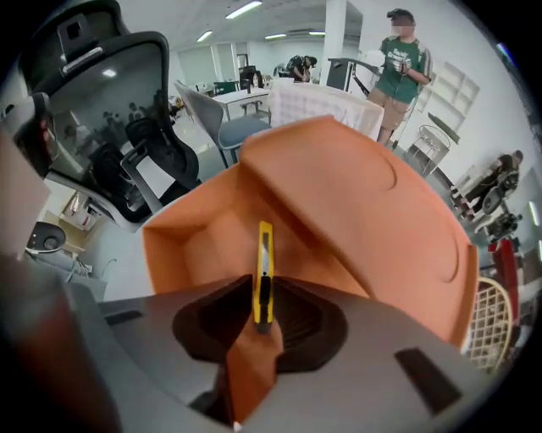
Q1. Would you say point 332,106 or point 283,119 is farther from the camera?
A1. point 283,119

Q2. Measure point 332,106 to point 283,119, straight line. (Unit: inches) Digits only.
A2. 16.8

